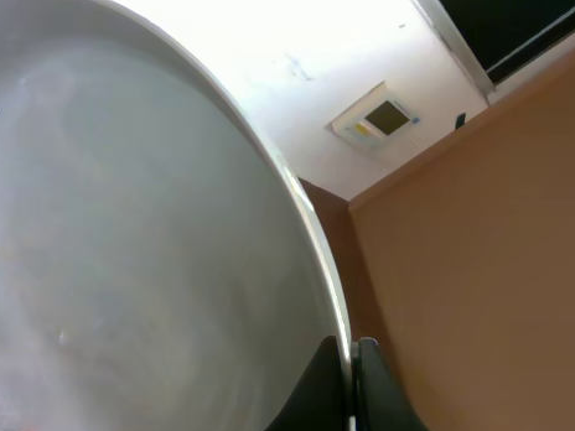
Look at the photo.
Edge to edge, the square fitting spans 12.1 centimetres.
Along the camera's viewing axis, the square fitting is 72.6 centimetres out.
